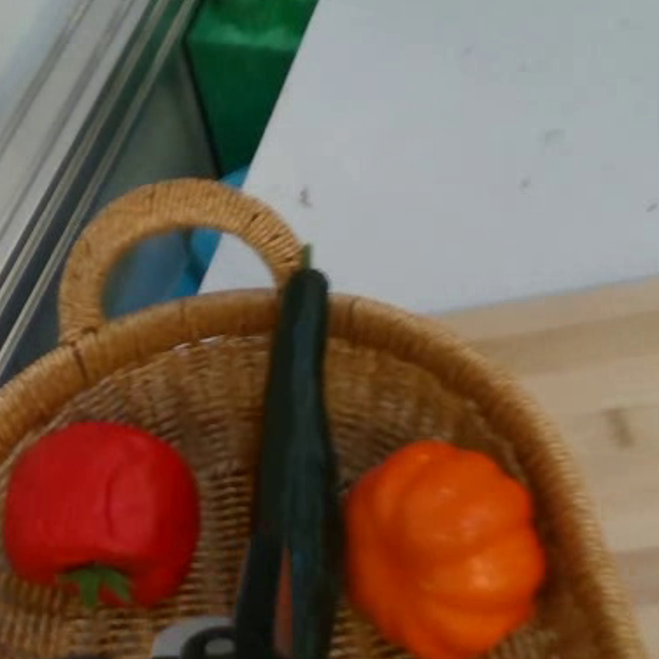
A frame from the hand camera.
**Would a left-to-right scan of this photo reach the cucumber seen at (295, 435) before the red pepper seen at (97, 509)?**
no

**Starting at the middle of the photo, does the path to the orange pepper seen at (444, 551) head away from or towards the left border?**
away from

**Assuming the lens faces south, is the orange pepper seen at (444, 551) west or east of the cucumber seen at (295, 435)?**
west

